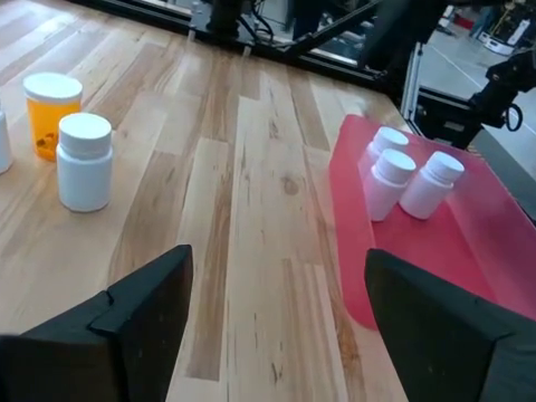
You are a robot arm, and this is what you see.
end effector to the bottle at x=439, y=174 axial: 11.1 inches
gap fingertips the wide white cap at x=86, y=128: 8.4 inches
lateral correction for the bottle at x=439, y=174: Right by 7.6 inches
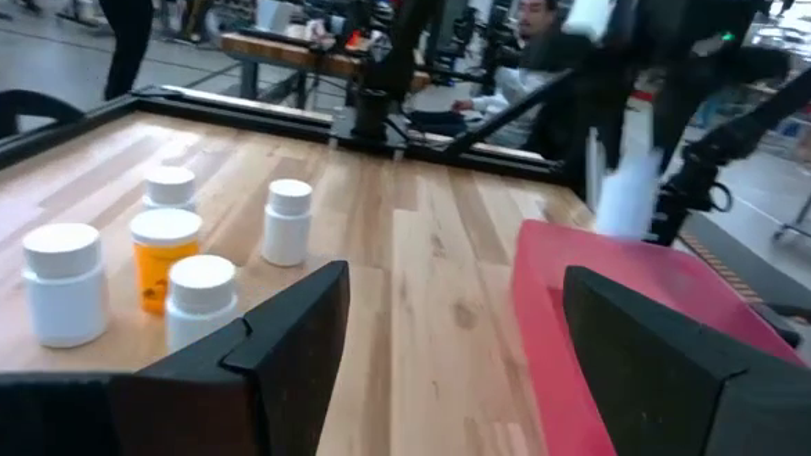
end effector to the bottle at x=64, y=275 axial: 5.3 inches
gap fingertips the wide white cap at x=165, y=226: 10.8 inches
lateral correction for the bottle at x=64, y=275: Left by 8.7 inches
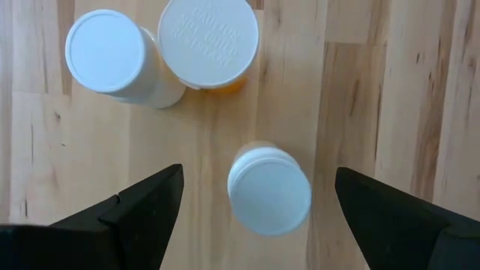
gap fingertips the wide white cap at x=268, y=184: 0.2 inches
